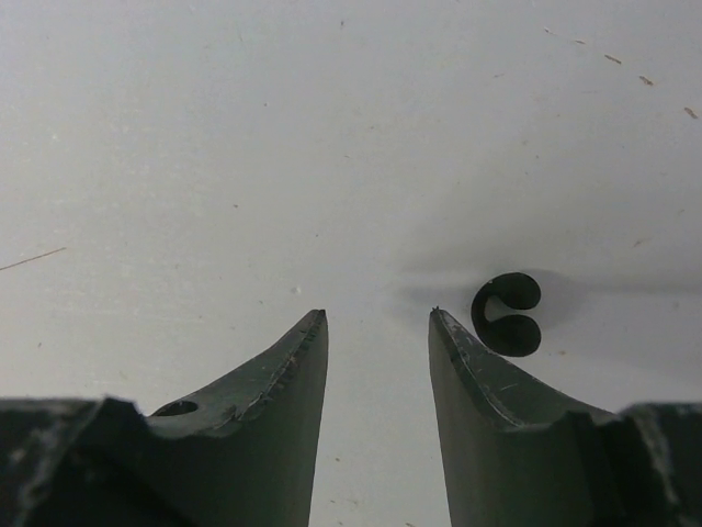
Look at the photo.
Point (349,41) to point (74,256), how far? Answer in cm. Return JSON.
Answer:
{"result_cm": 13.8}
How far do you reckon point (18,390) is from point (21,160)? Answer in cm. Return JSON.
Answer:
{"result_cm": 10.9}
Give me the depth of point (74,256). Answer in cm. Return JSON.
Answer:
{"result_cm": 19.6}
